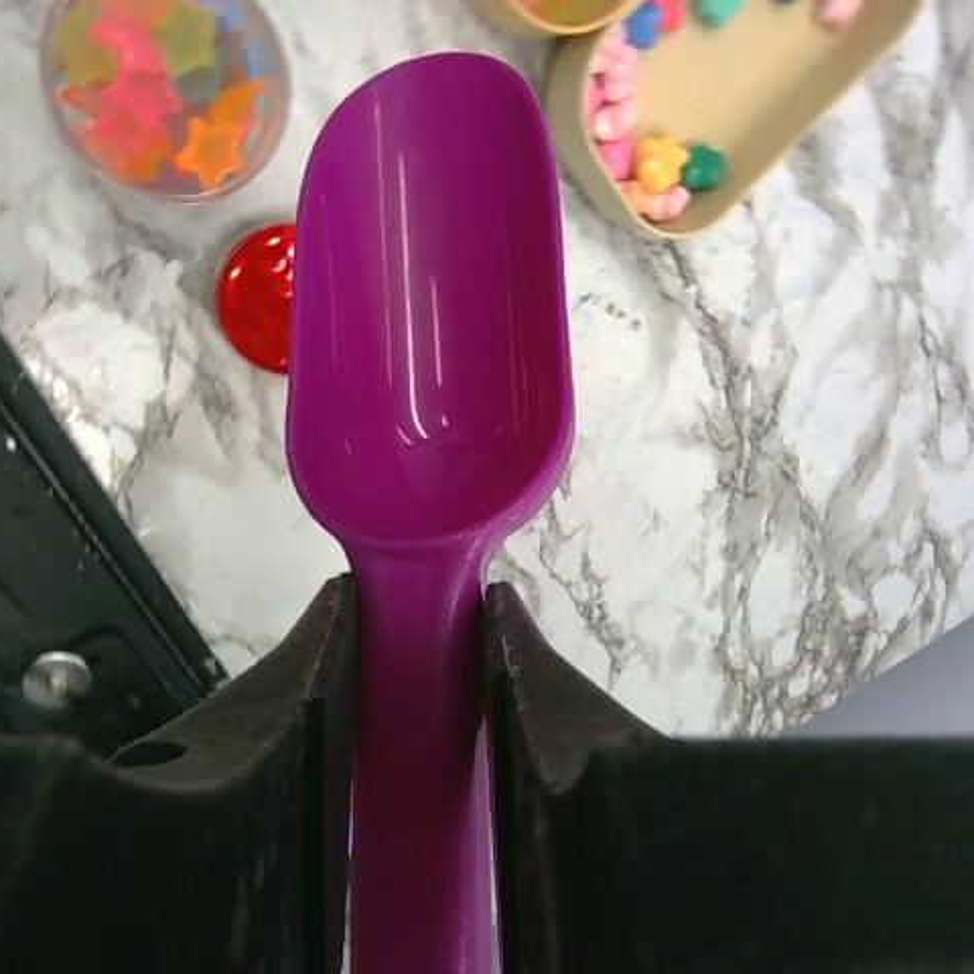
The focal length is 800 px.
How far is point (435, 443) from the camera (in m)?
0.167
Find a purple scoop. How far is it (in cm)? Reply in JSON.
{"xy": [429, 400], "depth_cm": 17.1}
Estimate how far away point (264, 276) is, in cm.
33.7
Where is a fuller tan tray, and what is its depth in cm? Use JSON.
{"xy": [745, 86], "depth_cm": 38.6}
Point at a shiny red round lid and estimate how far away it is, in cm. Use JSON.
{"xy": [252, 293], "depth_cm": 33.9}
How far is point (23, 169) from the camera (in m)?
0.299
